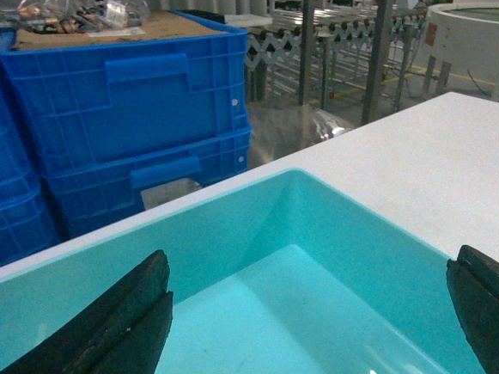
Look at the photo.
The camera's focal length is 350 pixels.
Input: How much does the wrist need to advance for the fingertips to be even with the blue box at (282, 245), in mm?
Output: About 223 mm
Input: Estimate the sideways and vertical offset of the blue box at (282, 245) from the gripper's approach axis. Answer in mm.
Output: Left: 7 mm and down: 197 mm
